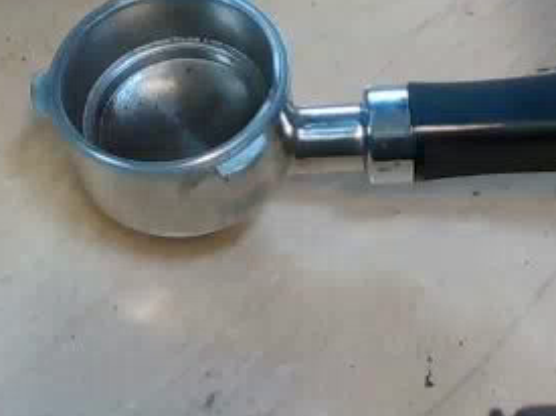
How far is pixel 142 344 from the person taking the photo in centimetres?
30.6

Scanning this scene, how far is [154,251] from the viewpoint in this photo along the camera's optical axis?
32.0 centimetres

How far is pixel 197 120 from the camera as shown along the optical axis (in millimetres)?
314

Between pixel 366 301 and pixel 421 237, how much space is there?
27 mm

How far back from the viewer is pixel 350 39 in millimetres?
370

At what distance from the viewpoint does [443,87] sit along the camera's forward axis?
0.307m

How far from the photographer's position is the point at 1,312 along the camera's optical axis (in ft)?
0.994

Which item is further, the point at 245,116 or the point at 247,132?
the point at 245,116

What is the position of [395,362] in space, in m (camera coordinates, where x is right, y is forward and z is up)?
(0.030, 0.318, -0.040)

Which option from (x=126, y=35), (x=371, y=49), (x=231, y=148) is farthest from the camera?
(x=371, y=49)

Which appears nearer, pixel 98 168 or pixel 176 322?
pixel 98 168

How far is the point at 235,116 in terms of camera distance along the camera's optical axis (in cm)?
31.2

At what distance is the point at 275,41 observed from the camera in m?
0.299

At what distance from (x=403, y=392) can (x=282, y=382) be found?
0.104 feet

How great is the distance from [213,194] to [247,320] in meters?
0.040

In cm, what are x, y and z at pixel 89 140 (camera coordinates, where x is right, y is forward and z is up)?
(-4.6, 30.0, 1.7)

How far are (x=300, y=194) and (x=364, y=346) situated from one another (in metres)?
0.047

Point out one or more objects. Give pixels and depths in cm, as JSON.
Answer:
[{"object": "metal holder", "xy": [170, 106], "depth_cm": 31.5}]
